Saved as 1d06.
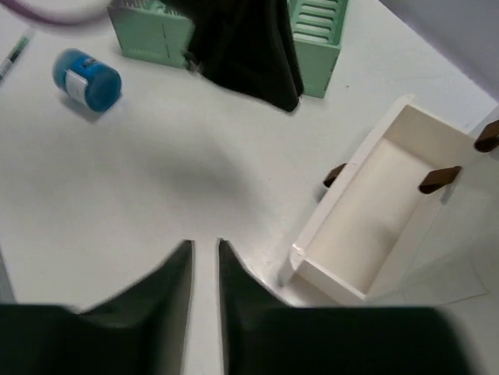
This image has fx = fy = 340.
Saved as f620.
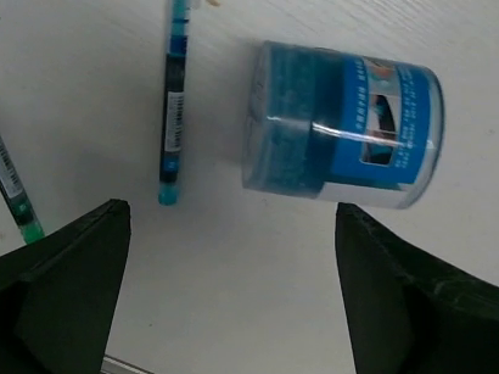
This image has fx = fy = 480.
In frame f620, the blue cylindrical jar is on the right.
